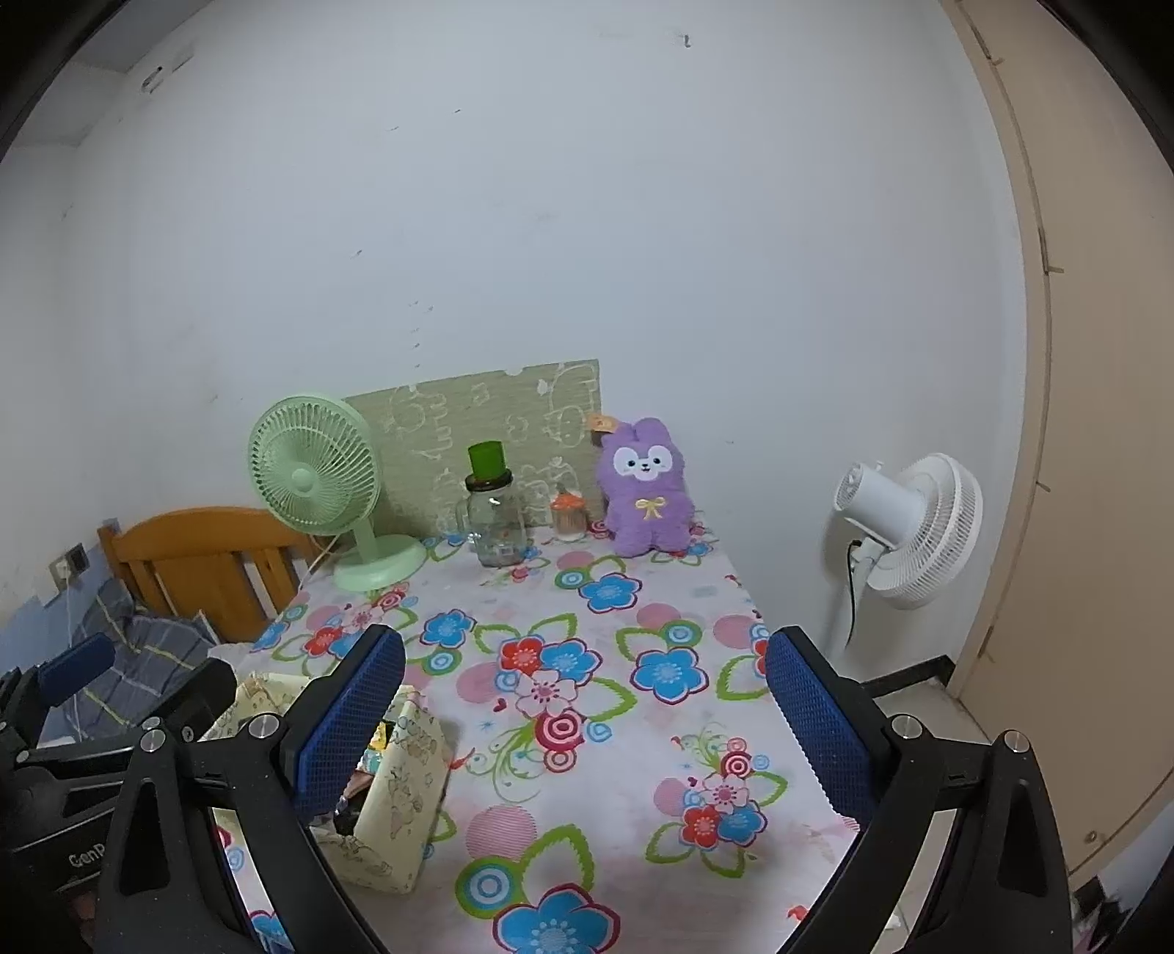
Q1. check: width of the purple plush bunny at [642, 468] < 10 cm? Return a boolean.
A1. False

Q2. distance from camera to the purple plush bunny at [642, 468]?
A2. The purple plush bunny at [642, 468] sits about 68.8 cm away.

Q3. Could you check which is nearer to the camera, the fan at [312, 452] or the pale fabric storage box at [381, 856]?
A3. The pale fabric storage box, I think.

